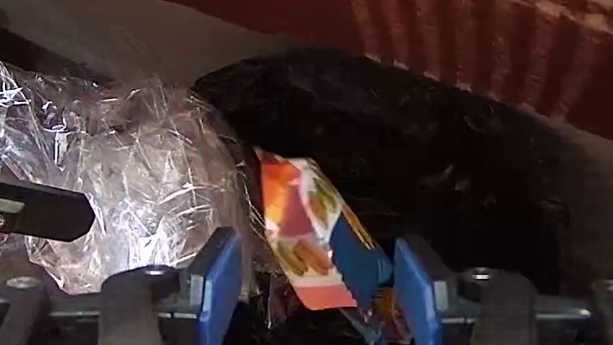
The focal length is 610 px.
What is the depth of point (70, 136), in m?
0.214
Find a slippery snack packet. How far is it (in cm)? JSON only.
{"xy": [322, 245], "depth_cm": 14.6}
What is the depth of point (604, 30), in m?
0.151
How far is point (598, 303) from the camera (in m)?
0.081
